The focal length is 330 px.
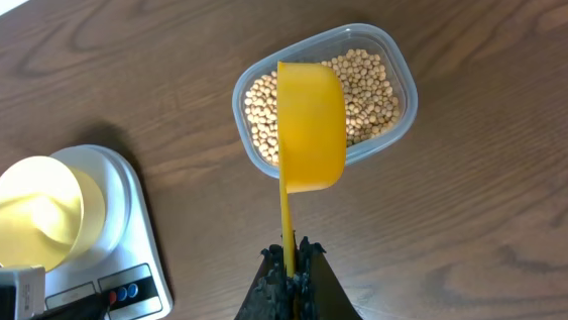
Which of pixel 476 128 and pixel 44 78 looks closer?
pixel 476 128

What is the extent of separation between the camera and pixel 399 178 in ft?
1.113

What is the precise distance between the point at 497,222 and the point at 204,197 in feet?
1.006

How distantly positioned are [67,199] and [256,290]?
36.5 cm

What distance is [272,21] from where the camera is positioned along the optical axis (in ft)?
1.294

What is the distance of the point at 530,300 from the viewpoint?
0.985ft

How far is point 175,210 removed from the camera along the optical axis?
0.385 m

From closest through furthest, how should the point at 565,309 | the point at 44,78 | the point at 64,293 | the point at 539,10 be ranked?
1. the point at 565,309
2. the point at 539,10
3. the point at 64,293
4. the point at 44,78

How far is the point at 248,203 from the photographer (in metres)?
0.368

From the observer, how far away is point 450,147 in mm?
333

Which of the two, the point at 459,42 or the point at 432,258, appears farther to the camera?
the point at 459,42

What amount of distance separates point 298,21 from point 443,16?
16.1cm

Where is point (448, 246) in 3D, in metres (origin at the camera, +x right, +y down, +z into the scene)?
(0.162, 0.085, 0.321)

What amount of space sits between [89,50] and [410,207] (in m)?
0.455

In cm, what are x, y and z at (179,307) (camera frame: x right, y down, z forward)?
(-11.8, 16.6, 36.8)

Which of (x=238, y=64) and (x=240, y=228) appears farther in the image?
(x=238, y=64)

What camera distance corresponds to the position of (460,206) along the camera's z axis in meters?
0.323

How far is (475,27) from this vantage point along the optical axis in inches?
13.58

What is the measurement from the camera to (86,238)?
0.325 metres

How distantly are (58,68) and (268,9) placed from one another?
306mm

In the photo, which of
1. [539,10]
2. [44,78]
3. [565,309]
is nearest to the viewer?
[565,309]

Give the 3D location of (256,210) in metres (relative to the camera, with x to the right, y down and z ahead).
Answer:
(-0.030, 0.056, 0.365)

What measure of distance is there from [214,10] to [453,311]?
431 mm
